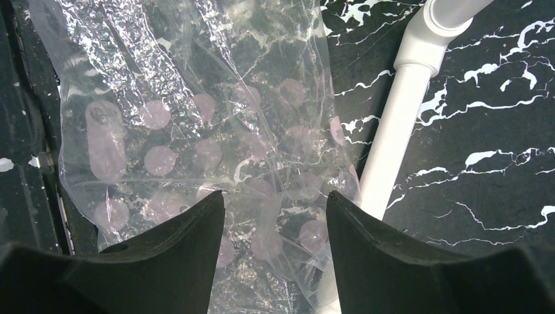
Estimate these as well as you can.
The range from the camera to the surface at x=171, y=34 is 251 mm.
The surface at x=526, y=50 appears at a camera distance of 235 mm.
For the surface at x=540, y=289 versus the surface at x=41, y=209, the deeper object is the surface at x=41, y=209.
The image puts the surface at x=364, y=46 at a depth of 242 mm.
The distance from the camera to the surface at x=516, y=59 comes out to 235 mm.
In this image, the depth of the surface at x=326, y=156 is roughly 243 mm.
